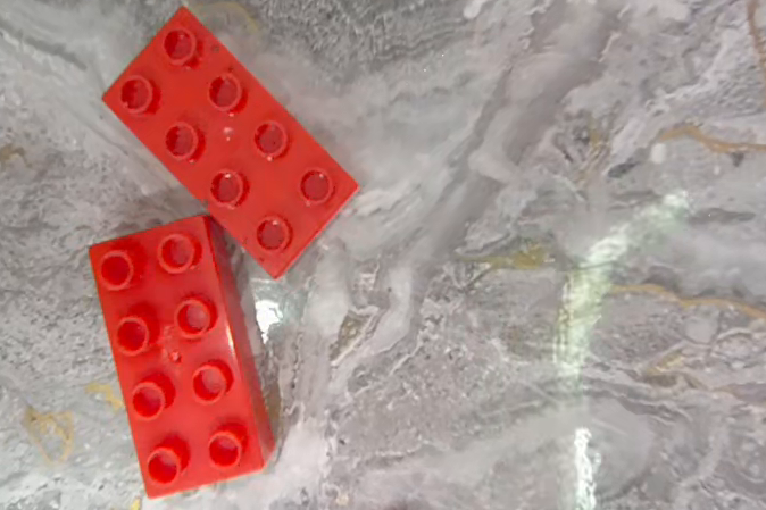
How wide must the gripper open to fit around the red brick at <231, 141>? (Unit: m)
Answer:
0.032
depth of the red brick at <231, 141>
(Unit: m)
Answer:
0.198
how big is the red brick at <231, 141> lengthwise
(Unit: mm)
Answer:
64
